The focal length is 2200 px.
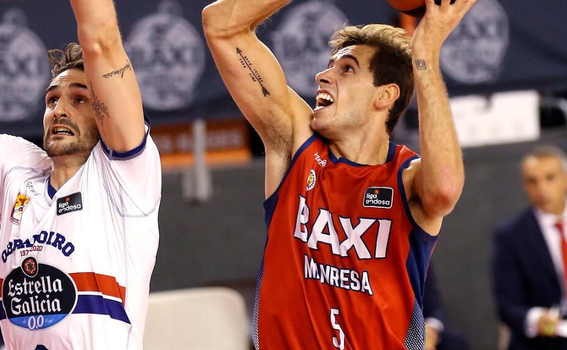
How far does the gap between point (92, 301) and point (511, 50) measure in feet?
28.4

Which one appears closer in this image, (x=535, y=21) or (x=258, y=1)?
(x=258, y=1)

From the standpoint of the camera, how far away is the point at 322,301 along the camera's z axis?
25.5 feet

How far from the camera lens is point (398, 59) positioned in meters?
8.37

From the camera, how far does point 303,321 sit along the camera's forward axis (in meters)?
7.80

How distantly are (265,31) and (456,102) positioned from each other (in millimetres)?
3427

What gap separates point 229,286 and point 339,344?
329 inches

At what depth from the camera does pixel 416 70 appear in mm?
7407

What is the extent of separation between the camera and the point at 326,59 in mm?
14580

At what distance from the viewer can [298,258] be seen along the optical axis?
7929 millimetres

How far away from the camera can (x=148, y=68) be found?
14.5m

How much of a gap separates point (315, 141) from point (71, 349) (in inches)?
69.8

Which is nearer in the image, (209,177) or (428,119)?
(428,119)

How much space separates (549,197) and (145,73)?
9.30 ft

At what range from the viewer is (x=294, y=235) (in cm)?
800

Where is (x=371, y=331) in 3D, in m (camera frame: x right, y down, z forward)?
(0.31, 0.55, 7.71)

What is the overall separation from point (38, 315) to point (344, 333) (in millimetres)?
1285

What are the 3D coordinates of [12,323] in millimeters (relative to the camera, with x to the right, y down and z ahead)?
(-863, 473, 6996)

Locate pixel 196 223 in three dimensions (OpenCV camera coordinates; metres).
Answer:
(-0.63, 0.35, 15.79)

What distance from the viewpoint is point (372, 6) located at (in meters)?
14.8
